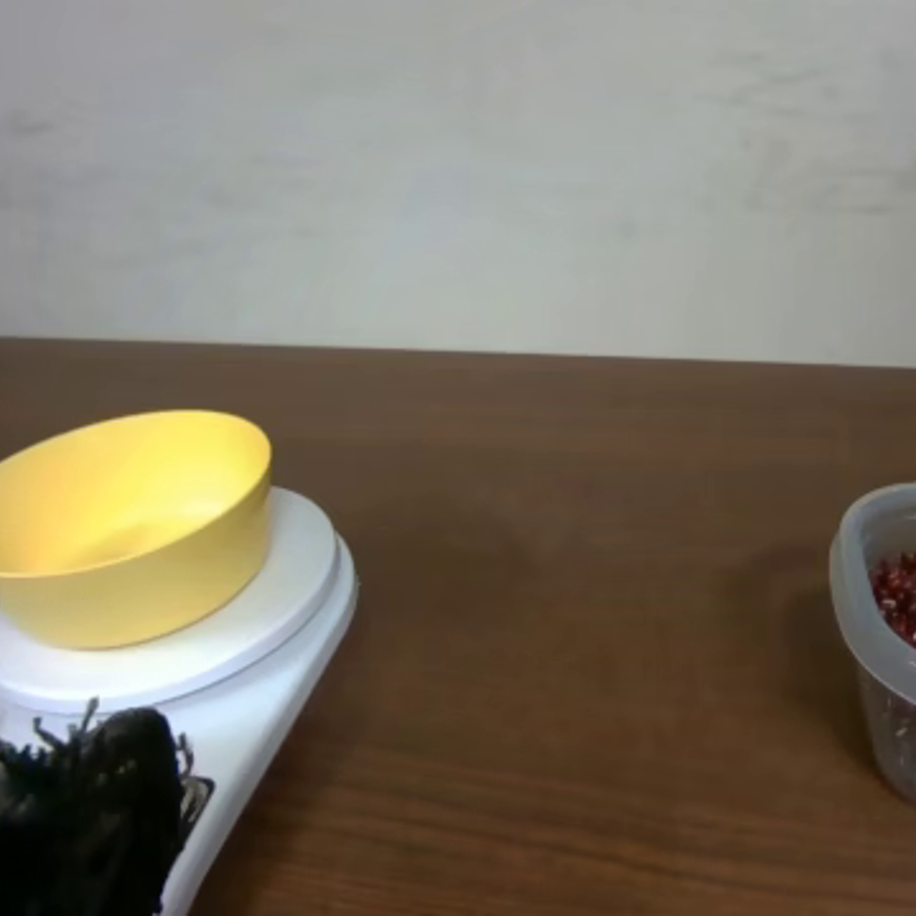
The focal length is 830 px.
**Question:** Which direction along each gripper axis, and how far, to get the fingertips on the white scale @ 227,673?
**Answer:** 0.132 meters left, 0.129 meters down, 0.172 meters forward.

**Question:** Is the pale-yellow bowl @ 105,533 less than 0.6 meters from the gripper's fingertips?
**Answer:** Yes.

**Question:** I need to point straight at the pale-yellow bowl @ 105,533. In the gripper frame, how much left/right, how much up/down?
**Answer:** 0.212 meters left, 0.110 meters down.

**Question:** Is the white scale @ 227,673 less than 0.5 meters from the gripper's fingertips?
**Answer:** Yes.

